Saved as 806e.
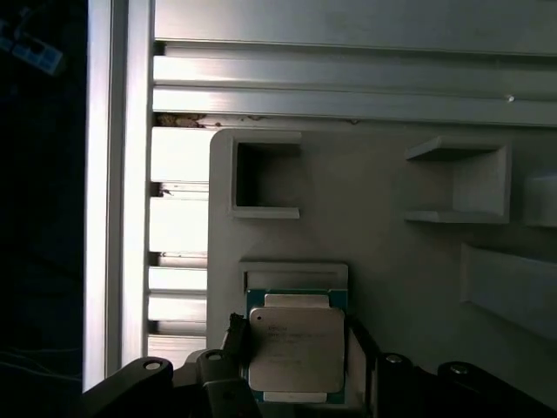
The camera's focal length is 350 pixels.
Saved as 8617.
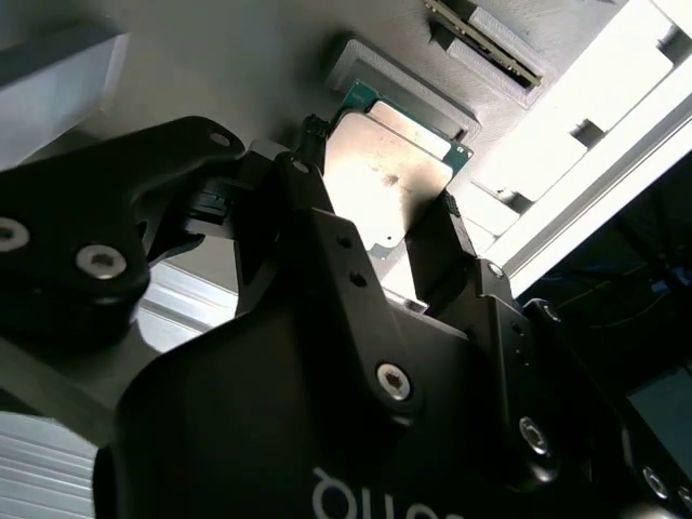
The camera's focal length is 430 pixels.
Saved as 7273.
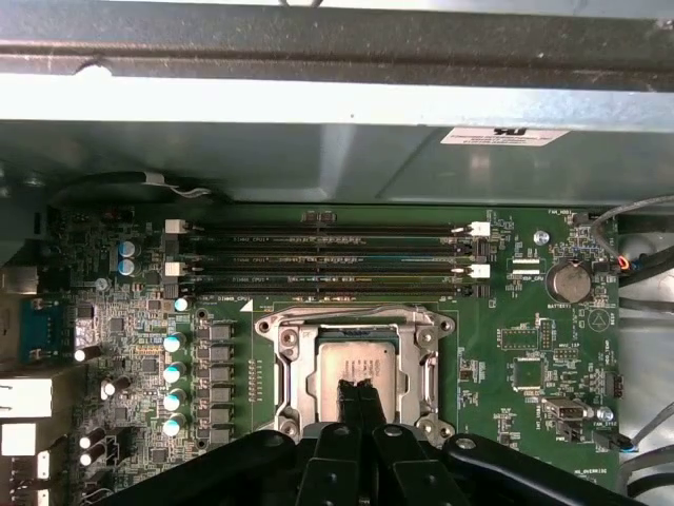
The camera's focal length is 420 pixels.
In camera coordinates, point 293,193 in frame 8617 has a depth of 10 centimeters.
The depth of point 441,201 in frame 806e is 19 centimeters.
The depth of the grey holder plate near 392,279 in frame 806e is 19 centimeters.
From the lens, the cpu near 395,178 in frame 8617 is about 15 centimeters away.
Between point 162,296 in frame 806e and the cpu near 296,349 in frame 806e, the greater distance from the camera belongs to point 162,296 in frame 806e.
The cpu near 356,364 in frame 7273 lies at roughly 21 centimeters from the camera.
